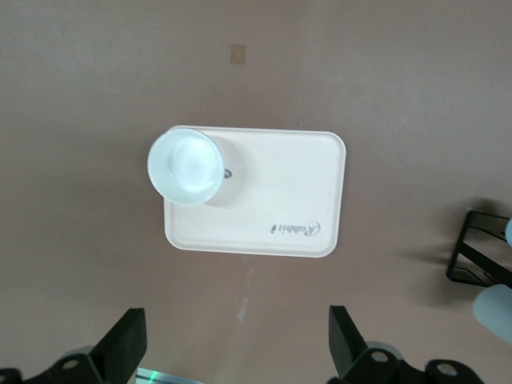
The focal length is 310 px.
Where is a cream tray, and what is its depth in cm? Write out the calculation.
Pixel: (280, 200)
Opposite edges: (251, 253), (257, 129)
Size in the image = sqrt((257 - 251)^2 + (253 - 129)^2) = 124 px
Real size: about 22.1 cm
Depth = focal length * real size / size in the image = 310 * 22.1 / 124 = 55.2 cm
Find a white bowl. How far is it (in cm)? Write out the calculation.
Pixel: (185, 166)
Opposite edges: (157, 139), (214, 195)
Size in the image = sqrt((214 - 157)^2 + (195 - 139)^2) = 80 px
Real size: about 12.4 cm
Depth = focal length * real size / size in the image = 310 * 12.4 / 80 = 48.0 cm
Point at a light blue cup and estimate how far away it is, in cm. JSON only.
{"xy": [495, 307], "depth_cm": 45.2}
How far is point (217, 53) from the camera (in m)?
0.49
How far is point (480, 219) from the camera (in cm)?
52.9
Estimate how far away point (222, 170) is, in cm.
49.1
